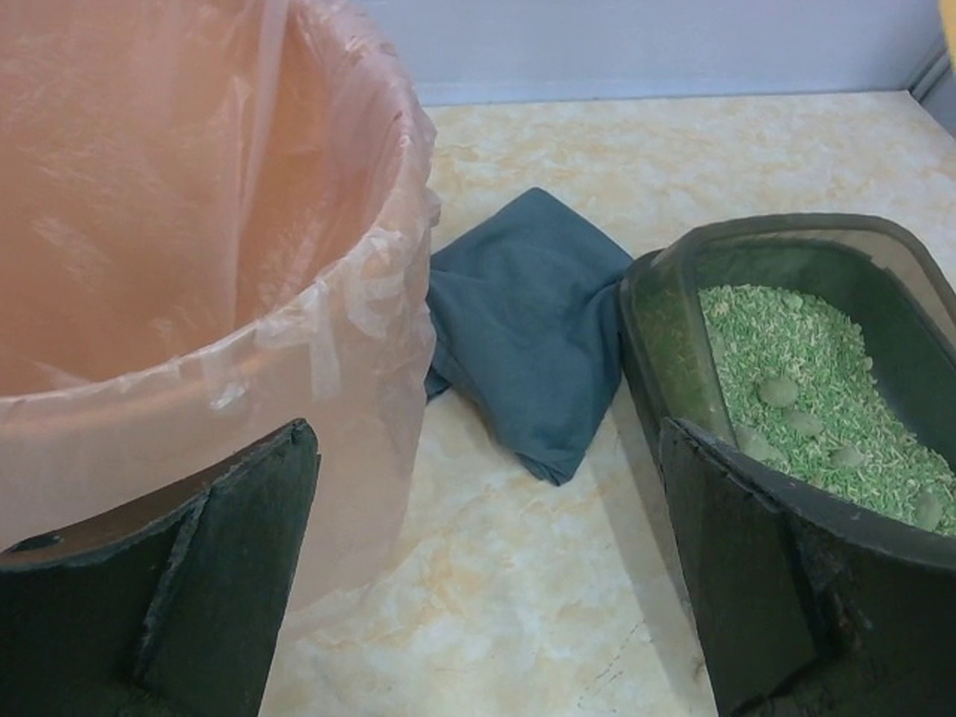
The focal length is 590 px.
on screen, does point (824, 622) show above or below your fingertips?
In the picture, point (824, 622) is below the fingertips.
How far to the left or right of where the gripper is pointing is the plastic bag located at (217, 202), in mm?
160 millimetres to the left, more or less.
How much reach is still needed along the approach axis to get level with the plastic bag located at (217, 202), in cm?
About 20.5 centimetres along the axis.
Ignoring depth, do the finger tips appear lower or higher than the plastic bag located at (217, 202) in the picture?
The finger tips are lower in the picture.
